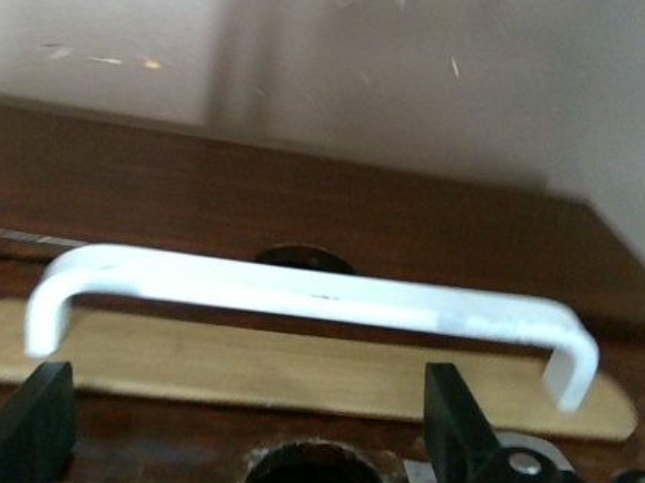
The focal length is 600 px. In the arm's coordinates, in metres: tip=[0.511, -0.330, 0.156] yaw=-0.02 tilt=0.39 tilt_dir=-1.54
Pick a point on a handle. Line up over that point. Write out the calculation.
Handle: pixel (247, 401)
Spot straight below the gripper: (250, 347)
Gap right in the picture ≈ 0.000 m
Gap up in the picture ≈ -0.006 m
Picture right, in the arm's axes = (cos(yaw), sin(yaw)) = (cos(-0.02), sin(-0.02)) = (1.000, -0.020)
Picture up, in the arm's axes = (-sin(yaw), cos(yaw)) = (0.020, 1.000)
Move = gap right × picture right + gap up × picture up = 0.000 × (1.000, -0.020) + (-0.006) × (0.020, 1.000) = (0.000, -0.006) m
Goal = tip + move = (0.511, -0.330) + (0.000, -0.006) = (0.511, -0.336) m
Distance to move = √(0.000² + (-0.006)²) = 0.006 m
Lined up before the move (within 0.02 m)? 0.006 < 0.02, so yes
